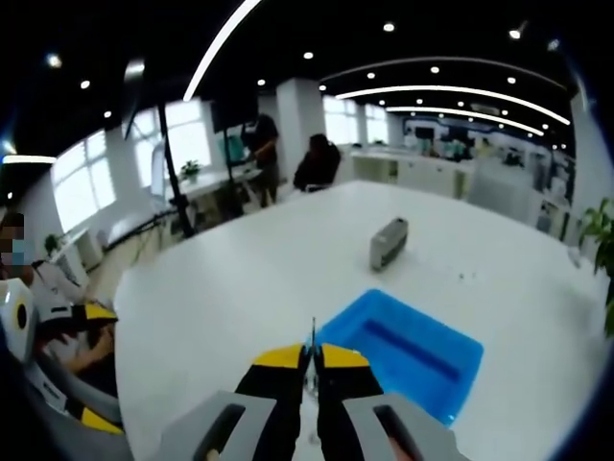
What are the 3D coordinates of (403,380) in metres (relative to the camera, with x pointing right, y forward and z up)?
(0.108, 0.177, -0.156)

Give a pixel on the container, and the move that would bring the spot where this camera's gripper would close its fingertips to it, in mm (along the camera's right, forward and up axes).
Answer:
[408, 351], offset (121, 84, -72)

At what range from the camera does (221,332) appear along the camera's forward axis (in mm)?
269

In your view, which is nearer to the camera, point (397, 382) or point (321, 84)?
point (397, 382)

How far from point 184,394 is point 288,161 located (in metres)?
4.26

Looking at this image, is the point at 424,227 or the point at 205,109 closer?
the point at 424,227

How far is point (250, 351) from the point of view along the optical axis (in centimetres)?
23.9

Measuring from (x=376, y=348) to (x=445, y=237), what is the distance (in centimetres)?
38.6

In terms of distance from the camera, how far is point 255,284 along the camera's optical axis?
0.37 m

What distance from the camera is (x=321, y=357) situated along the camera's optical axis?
0.284ft

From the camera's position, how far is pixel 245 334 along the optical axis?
0.27m

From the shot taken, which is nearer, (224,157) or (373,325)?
(373,325)

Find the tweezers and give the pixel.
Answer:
[312, 338]

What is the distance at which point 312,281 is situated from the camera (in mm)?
364

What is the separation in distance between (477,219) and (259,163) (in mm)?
2226

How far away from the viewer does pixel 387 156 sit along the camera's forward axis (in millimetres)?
2578

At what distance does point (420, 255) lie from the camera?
15.47 inches

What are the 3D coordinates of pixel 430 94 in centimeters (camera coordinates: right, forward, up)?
(302.6, 334.7, 376.3)

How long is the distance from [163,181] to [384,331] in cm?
71.0
